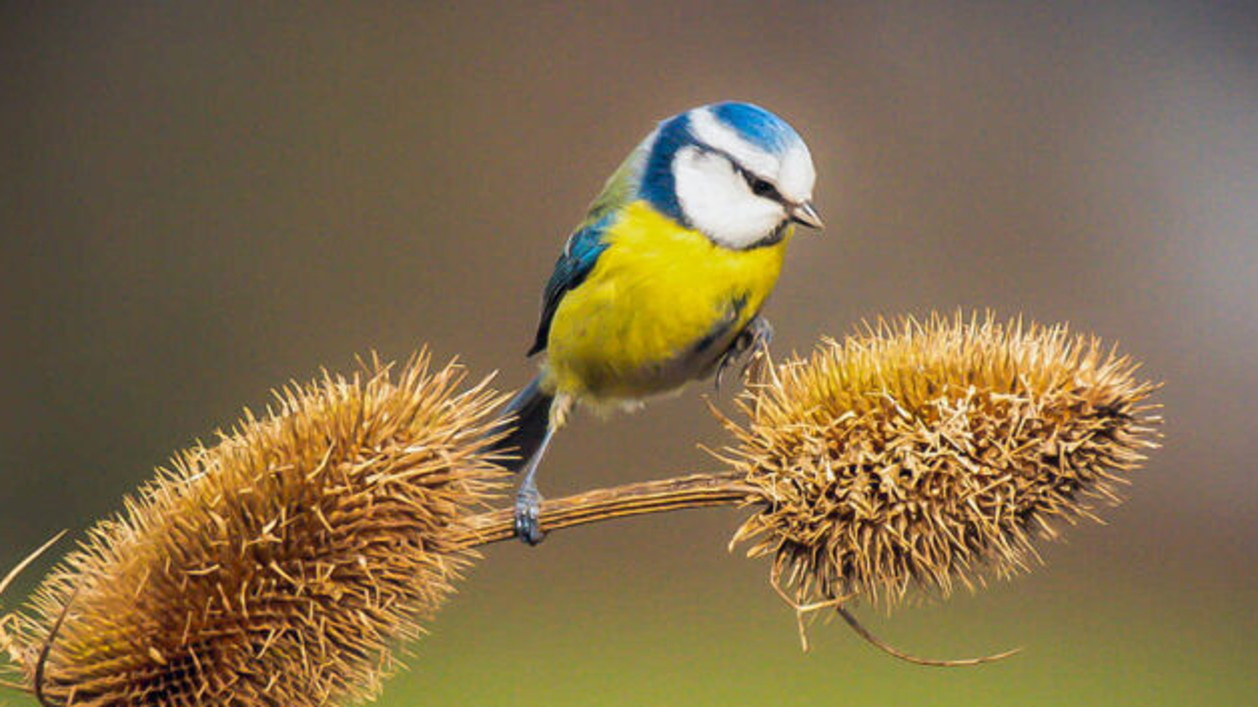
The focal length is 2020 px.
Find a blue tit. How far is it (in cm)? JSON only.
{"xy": [664, 275], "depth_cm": 37.8}
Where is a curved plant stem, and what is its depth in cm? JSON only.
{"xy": [609, 505], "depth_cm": 29.8}
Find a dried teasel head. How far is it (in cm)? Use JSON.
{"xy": [257, 585], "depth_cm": 28.3}
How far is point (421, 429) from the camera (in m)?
0.290
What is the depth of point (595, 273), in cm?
39.1
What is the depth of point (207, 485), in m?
0.289
